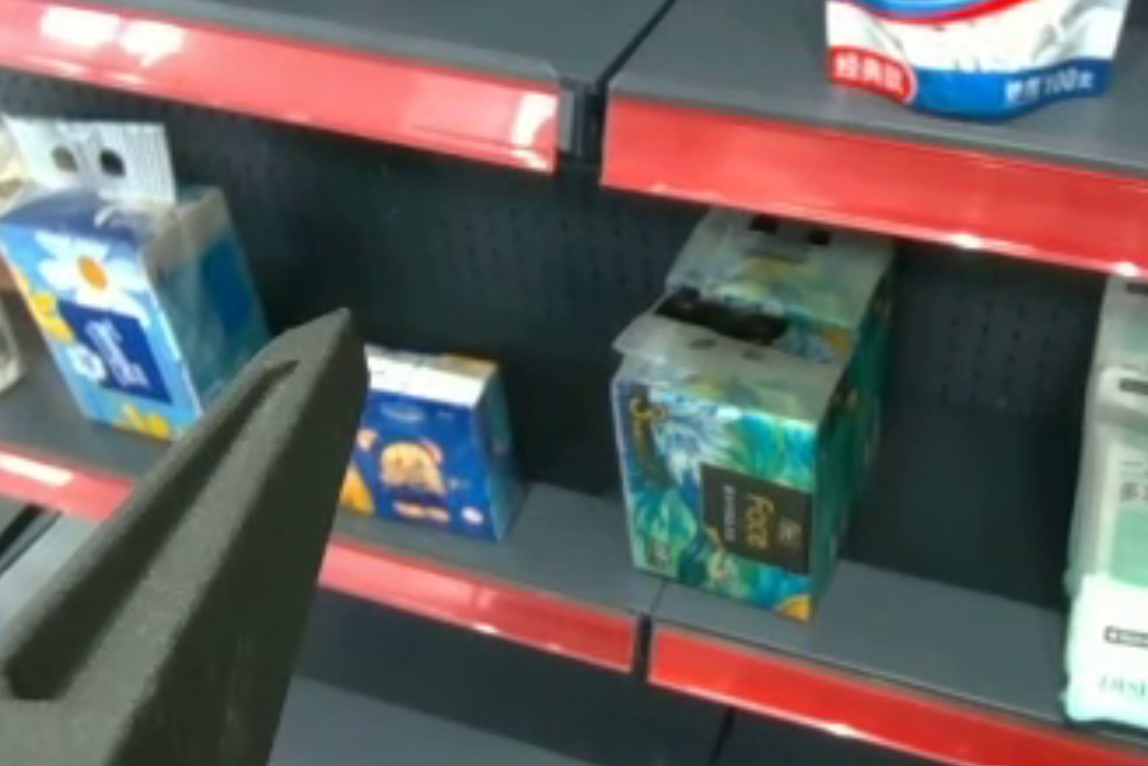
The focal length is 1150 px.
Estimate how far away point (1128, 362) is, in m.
0.762
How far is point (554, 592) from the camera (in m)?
0.768
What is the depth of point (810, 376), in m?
0.666
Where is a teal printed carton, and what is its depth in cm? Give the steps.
Position in the image: (134, 278)
Opposite edges: (50, 342), (239, 251)
Size in the image = √((239 - 50)² + (342 - 251)²) = 210 px
Actual size ≈ 14.6 cm
Distance from the camera = focal length × actual size / size in the image = 1150 × 14.6 / 210 = 80.0 cm
